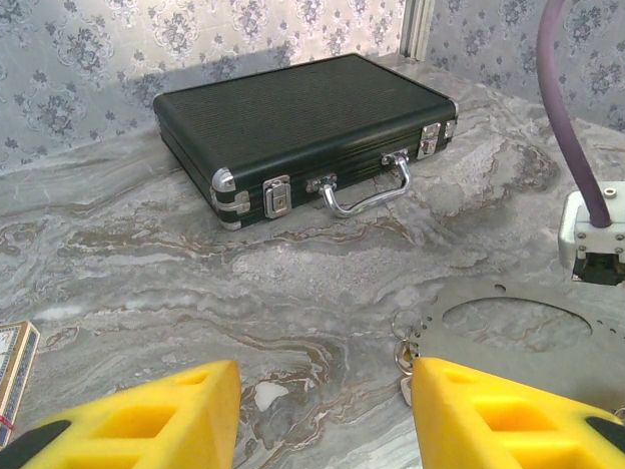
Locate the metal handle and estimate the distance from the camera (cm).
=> column 366, row 192, 42cm
